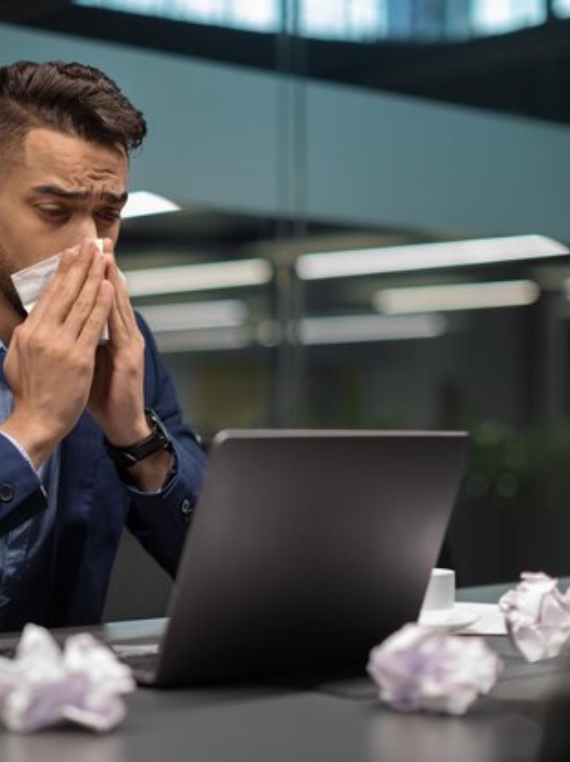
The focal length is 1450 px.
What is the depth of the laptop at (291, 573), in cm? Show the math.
Edges: (116, 649), (467, 436)
True size ≈ 38.2 cm
Apparent size = sqrt((467 - 116)^2 + (649 - 436)^2) = 411 px
Depth = focal length * true size / apparent size = 1450 * 38.2 / 411 = 134.8 cm
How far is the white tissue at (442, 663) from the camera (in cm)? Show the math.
Edges: (367, 668), (502, 668)
True size ≈ 11.3 cm
Apparent size = 502 - 367 = 135 px
Depth = focal length * true size / apparent size = 1450 * 11.3 / 135 = 121.4 cm
